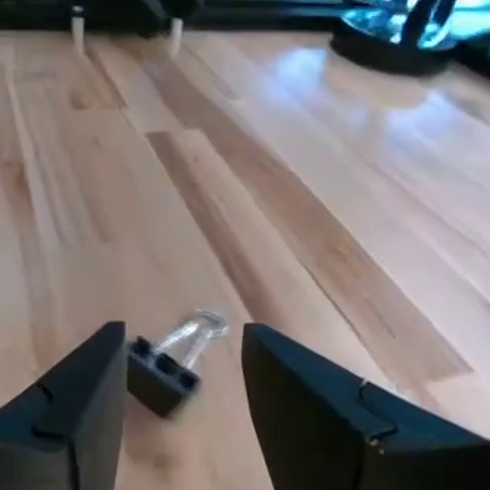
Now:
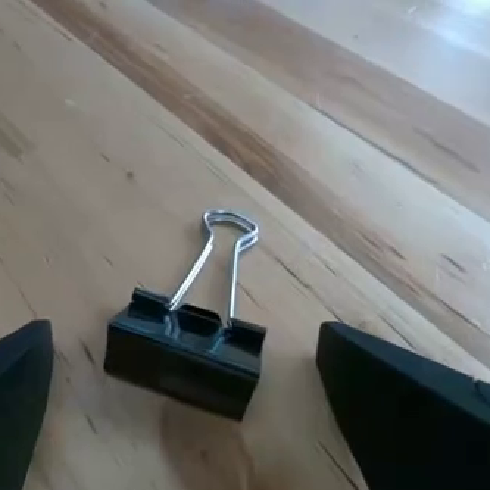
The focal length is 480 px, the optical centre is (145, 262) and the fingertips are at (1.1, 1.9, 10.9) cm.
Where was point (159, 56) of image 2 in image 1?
[217, 204]
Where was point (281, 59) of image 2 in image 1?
[299, 229]
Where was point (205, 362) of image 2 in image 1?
[164, 386]
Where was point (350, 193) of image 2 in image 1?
[301, 326]
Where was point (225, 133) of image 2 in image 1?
[234, 263]
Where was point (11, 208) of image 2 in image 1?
[91, 274]
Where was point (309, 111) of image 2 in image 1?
[301, 269]
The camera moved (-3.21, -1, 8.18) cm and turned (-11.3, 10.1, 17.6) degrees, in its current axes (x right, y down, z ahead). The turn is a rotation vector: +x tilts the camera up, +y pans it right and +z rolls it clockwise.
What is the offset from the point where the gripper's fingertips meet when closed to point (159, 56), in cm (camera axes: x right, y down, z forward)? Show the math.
Same point in image 1: (217, 204)
Lens distortion: small
Corrected for the turn = (217, 204) rotated by (11.3, -10.1, -17.6) degrees = (98, 99)
Shift in x = 98 - 159 = -61 px
Pixels from centre = 98 - 145 = -47 px
Depth = (focal length × move right - pixels from centre × move ahead) / shift = (480 × (-3.21) - (-47) × 8.18) / (-61) = (-1540.8 - (-384.46)) / (-61) = -1156.34 / (-61) = 19.0 cm
Right of the camera = (x - centre x) × depth / focal length = (159 - 145) × 19.0 / 480 = 0.6 cm
Down from the camera = (y - centre y) × depth / focal length = (56 - 262) × 19.0 / 480 = -8.2 cm
Offset = (right, down, depth) - fingertips = (0.6, -8.2, 19.0) - (1.1, 1.9, 10.9) = (-0.5, -10.1, 8.1) cm
Would the fingertips close on that exact spot? no
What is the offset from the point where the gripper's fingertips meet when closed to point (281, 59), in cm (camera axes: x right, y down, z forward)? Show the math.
Same point in image 1: (299, 229)
Lens distortion: small
Corrected for the turn = (299, 229) rotated by (11.3, -10.1, -17.6) degrees = (184, 103)
Shift in x = 184 - 281 = -97 px
Pixels from centre = 184 - 145 = 39 px
Depth = (focal length × move right - pixels from centre × move ahead) / shift = (480 × (-3.21) - 39 × 8.18) / (-97) = (-1540.8 - 319.02) / (-97) = -1859.82 / (-97) = 19.2 cm
Right of the camera = (x - centre x) × depth / focal length = (281 - 145) × 19.2 / 480 = 5.4 cm
Down from the camera = (y - centre y) × depth / focal length = (59 - 262) × 19.2 / 480 = -8.1 cm
Offset = (right, down, depth) - fingertips = (5.4, -8.1, 19.2) - (1.1, 1.9, 10.9) = (4.3, -10.0, 8.3) cm
Would the fingertips close on that exact spot? no
